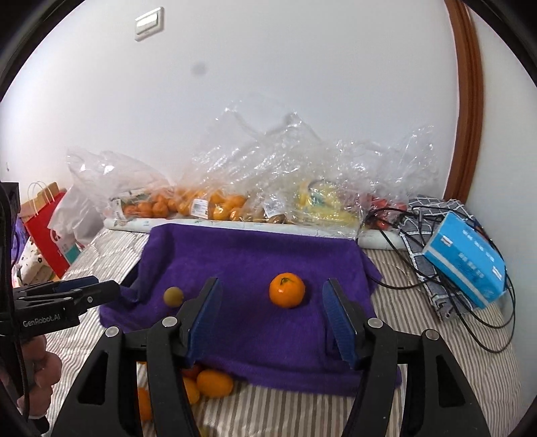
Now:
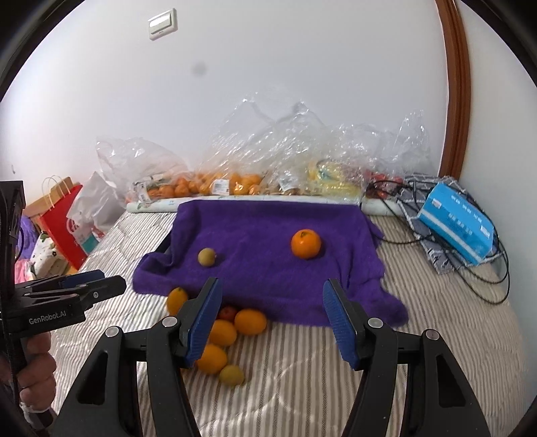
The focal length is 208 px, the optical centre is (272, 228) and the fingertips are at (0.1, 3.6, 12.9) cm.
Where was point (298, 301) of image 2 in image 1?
[273, 363]
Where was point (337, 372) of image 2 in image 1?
out of view
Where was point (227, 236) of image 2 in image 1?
[201, 270]
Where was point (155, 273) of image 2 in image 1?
[119, 310]
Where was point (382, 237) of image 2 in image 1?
[379, 280]
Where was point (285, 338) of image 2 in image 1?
[254, 403]
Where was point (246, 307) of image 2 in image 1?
[211, 366]
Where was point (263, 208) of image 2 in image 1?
[242, 239]
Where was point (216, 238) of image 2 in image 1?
[188, 271]
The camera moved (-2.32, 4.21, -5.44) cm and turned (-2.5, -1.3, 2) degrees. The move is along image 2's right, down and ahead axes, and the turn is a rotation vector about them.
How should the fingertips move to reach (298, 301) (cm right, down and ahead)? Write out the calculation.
In image 1: (273, 363)
Lens distortion: too large to triangulate
Depth ≈ 21.4 cm
Right of the camera ≈ 2.8 cm
Down from the camera ≈ 7.9 cm
From the fingertips = (right, down, depth) - fingertips = (2.8, 7.9, 21.4) - (0.1, 3.6, 12.9) = (2.7, 4.3, 8.5) cm
If I closed now, would that point be between the fingertips? no
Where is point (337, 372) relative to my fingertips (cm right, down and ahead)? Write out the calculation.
In image 1: out of view, so can't triangulate
Depth ≈ 17.4 cm
Right of the camera ≈ 6.9 cm
Down from the camera ≈ 15.3 cm
From the fingertips = (right, down, depth) - fingertips = (6.9, 15.3, 17.4) - (0.1, 3.6, 12.9) = (6.8, 11.7, 4.5) cm
If I closed now, would that point be between the fingertips? no
